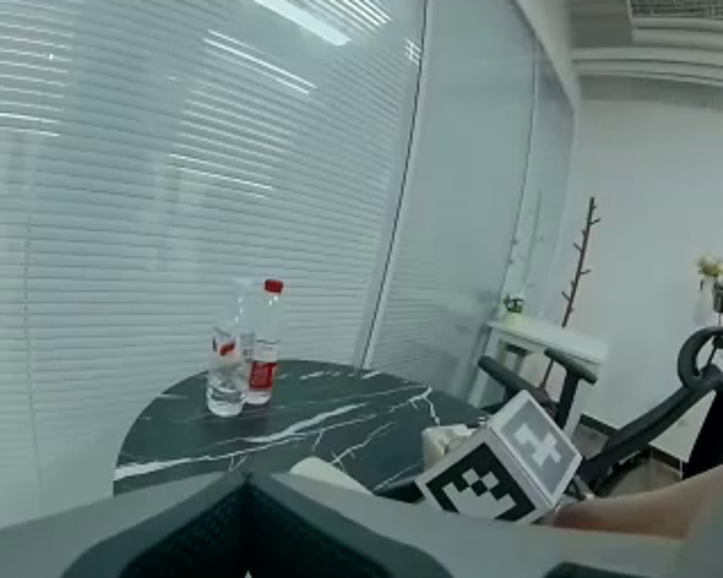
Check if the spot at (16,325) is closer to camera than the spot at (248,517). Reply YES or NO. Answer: NO
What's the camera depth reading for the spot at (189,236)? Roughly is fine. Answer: ~24 inches
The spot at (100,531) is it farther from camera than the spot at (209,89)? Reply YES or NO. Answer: NO
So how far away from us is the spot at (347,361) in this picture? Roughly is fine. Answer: ~42 inches
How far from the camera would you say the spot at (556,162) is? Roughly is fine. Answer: ~89 inches
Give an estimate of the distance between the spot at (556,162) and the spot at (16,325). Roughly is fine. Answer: ~111 inches
